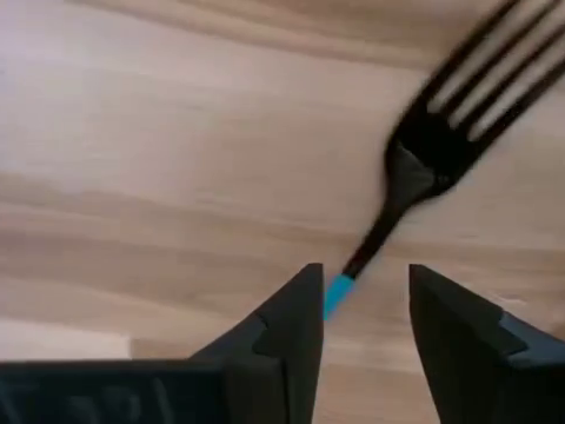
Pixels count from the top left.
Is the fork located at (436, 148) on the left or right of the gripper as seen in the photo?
I'm going with right.
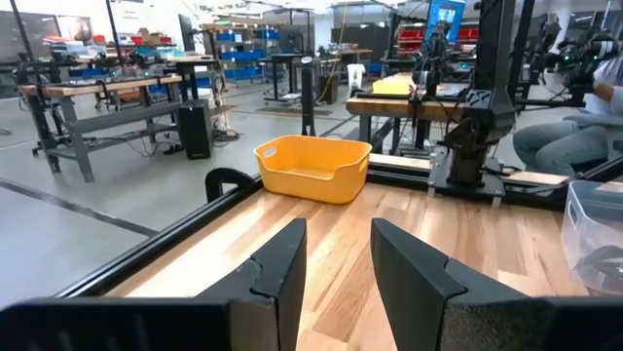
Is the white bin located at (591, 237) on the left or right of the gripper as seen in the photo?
I'm going with right.
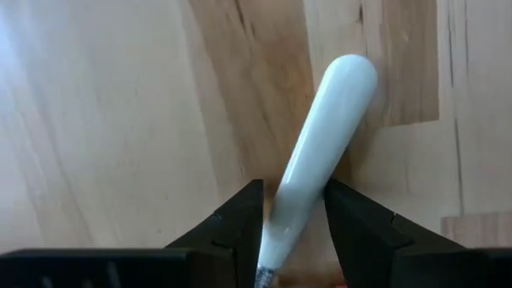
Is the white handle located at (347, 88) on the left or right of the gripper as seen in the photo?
I'm going with right.
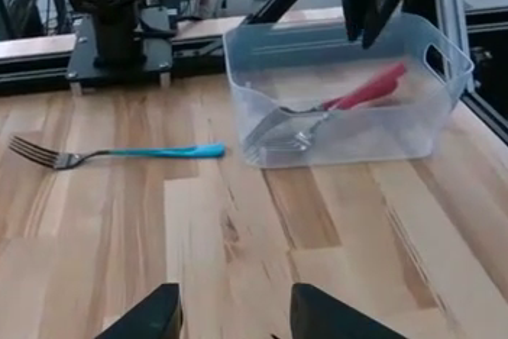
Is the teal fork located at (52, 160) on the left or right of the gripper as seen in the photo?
I'm going with left.
